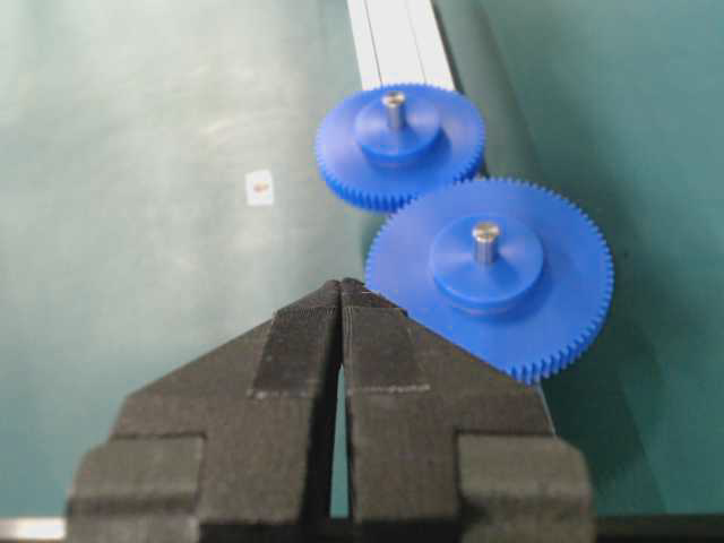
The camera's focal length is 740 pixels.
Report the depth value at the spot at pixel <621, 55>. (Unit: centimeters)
Approximately 50.5 cm
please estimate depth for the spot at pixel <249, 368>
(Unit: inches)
Approximately 4.1 in
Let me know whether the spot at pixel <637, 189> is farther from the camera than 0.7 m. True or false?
False
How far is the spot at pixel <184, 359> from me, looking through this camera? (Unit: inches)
Approximately 16.3 in
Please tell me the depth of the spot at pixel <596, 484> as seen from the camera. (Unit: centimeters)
Approximately 34.1 cm
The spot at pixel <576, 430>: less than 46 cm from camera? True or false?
True
